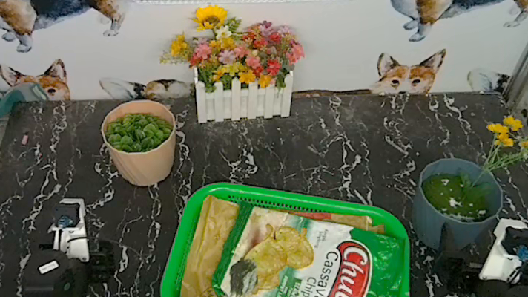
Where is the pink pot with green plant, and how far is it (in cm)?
(139, 136), 101.9 cm
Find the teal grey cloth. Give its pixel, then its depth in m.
(7, 125), 1.212 m
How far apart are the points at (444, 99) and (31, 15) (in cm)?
90.4
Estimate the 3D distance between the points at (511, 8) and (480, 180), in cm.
39.8
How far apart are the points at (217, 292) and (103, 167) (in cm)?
39.3
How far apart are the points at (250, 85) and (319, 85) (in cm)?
21.4
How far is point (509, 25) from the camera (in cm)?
115.4
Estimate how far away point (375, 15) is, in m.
1.128
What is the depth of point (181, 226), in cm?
92.4
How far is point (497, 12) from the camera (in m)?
1.119
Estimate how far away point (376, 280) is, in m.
0.849
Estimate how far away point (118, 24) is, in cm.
113.0
